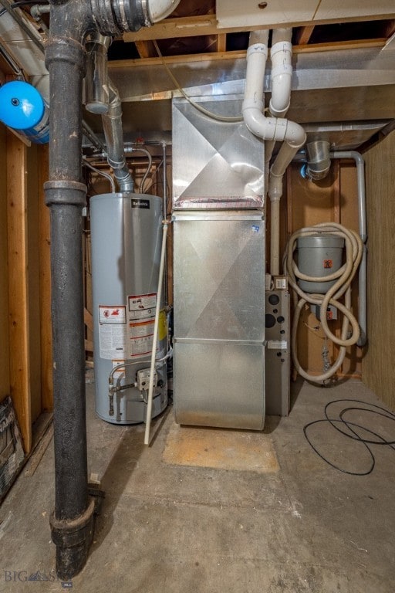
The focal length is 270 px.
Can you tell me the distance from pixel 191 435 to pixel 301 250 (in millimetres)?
1792

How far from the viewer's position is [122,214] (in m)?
1.86

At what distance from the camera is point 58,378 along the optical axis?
107 cm

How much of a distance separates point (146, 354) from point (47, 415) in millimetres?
915

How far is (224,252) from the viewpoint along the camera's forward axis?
178 cm

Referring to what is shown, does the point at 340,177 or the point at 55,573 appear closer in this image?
the point at 55,573

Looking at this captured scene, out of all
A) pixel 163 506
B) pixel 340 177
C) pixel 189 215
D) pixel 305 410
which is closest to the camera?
pixel 163 506

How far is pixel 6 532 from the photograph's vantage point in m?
1.23

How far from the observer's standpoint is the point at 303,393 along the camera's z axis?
246 cm

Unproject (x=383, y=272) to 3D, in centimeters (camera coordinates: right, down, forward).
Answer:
(157, -21, 232)

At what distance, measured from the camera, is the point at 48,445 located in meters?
1.79

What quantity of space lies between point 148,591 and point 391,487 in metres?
1.30

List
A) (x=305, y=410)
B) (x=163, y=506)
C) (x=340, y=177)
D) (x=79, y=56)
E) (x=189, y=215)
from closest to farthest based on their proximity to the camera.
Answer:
(x=79, y=56) → (x=163, y=506) → (x=189, y=215) → (x=305, y=410) → (x=340, y=177)

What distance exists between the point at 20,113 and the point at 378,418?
3.03 m

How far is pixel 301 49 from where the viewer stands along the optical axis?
5.25 feet

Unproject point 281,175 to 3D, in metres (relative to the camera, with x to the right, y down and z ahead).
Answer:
(0.68, -0.98, 2.22)

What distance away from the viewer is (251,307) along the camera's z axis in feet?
5.86

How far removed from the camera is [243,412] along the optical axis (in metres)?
1.84

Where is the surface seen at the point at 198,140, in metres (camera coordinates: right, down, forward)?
(0.01, -1.01, 1.78)

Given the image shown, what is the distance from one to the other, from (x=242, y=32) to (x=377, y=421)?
2747 millimetres

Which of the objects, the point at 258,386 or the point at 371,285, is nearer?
the point at 258,386

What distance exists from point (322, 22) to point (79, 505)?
8.18ft

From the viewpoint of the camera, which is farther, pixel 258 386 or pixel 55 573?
pixel 258 386
